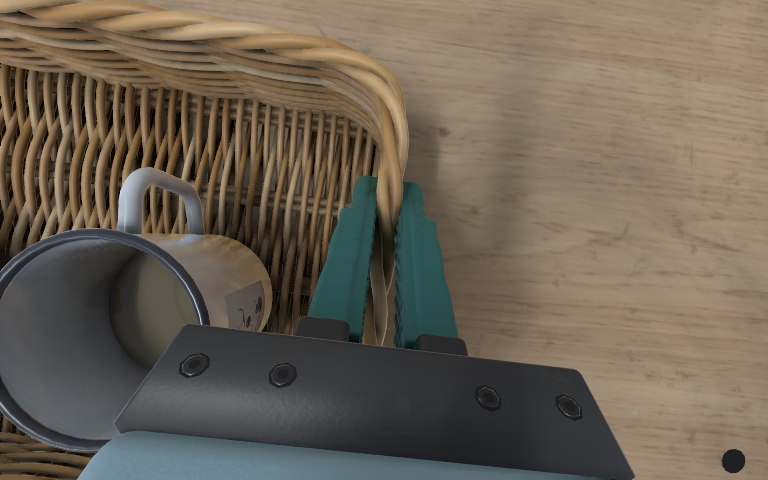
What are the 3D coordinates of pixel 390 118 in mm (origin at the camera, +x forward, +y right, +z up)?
(140, 3, 53)

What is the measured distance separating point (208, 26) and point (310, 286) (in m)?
0.149

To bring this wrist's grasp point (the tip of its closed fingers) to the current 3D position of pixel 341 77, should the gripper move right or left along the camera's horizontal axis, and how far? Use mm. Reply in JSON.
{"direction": "left", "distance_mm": 23}

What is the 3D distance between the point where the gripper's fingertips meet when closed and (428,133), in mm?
85

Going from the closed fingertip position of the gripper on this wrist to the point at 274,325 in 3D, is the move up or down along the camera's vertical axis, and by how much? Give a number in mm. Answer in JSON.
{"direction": "down", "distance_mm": 82}

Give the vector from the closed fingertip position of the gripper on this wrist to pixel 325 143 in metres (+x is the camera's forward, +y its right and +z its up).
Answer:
(0.057, -0.043, 0.044)

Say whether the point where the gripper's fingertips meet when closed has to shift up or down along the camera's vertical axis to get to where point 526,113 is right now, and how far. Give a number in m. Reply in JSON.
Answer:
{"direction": "up", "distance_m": 0.067}

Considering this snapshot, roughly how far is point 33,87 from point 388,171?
0.799 feet

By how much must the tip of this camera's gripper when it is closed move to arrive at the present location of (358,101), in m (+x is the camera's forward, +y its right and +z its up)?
(0.005, -0.016, 0.050)

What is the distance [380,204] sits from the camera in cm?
13.7

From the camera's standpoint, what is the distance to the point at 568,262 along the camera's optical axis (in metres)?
0.233

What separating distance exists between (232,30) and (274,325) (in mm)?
167

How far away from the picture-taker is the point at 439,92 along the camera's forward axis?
226 mm

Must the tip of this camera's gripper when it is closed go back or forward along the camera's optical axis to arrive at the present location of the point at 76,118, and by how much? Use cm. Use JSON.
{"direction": "forward", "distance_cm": 3.9}

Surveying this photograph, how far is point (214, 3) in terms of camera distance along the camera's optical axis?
0.219 meters

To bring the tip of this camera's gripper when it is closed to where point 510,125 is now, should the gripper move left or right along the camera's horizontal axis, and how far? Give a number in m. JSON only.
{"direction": "right", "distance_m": 0.089}

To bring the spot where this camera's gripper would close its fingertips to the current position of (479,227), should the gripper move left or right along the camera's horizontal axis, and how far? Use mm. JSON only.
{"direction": "right", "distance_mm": 67}

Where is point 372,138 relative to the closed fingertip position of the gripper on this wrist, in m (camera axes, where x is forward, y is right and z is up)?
(0.044, -0.010, 0.043)

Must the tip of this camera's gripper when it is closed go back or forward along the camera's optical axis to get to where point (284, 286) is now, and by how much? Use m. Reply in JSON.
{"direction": "forward", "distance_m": 0.043}

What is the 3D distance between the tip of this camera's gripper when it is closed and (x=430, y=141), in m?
0.082
